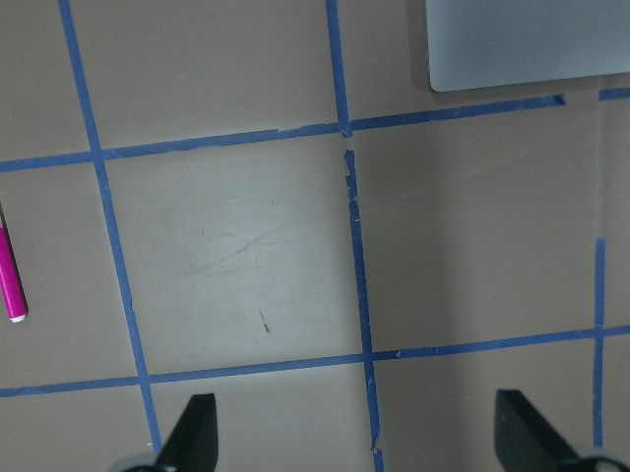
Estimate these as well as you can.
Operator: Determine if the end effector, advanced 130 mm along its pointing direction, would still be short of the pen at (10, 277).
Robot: yes
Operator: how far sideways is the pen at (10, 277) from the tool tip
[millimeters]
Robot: Should be 325 mm left.
